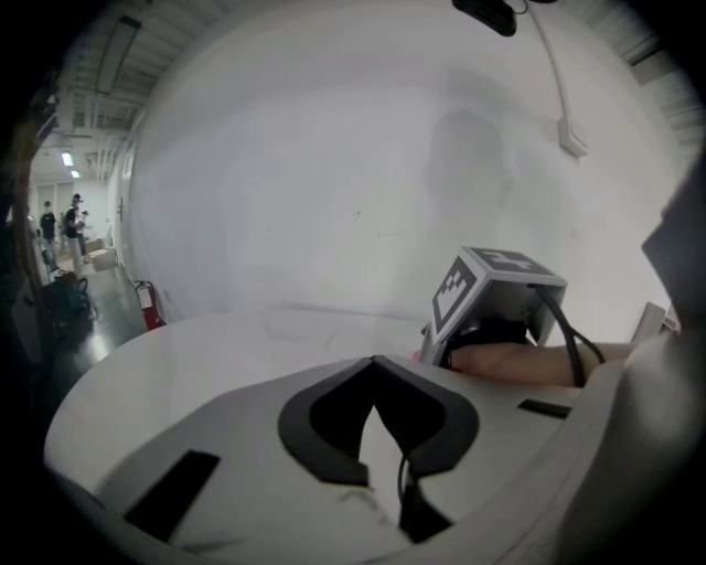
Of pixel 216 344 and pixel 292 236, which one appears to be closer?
pixel 216 344

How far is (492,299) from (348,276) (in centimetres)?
30.7

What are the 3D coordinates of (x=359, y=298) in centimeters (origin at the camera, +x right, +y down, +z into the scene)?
(-0.1, 4.7, 38.3)

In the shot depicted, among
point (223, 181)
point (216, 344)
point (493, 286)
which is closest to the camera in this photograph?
point (493, 286)

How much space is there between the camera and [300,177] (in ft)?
1.090

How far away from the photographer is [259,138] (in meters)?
0.314

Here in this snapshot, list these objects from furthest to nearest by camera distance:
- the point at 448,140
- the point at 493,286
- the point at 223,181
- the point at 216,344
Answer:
the point at 223,181 > the point at 448,140 > the point at 216,344 > the point at 493,286

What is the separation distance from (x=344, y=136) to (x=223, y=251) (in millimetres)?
442

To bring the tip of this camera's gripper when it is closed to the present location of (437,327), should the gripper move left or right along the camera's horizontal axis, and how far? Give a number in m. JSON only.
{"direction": "right", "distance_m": 0.052}

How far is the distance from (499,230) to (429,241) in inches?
6.56

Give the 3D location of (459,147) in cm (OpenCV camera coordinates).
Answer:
(20.7, -27.1, 26.0)

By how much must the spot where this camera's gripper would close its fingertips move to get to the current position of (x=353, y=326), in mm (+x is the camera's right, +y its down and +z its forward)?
(-20, 41, 209)

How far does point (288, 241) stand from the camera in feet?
1.224

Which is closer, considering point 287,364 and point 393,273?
point 287,364

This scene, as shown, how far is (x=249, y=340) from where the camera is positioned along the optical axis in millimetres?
222

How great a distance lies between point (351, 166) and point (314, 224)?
0.150m

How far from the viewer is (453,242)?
32.9 centimetres

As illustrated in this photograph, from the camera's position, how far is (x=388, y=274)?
36.5 centimetres

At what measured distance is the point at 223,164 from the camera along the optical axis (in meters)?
0.341

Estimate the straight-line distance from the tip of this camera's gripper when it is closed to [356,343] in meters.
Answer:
0.173

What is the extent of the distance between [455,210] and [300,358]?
1.292ft

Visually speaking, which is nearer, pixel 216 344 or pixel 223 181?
pixel 216 344

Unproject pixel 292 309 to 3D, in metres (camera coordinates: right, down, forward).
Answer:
(-0.173, 0.082, 0.410)

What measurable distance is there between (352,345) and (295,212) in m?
0.312

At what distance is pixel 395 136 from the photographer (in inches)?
10.95

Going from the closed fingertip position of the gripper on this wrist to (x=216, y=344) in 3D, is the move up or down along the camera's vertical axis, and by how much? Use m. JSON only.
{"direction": "down", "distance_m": 0.045}

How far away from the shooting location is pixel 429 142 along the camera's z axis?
0.270 m
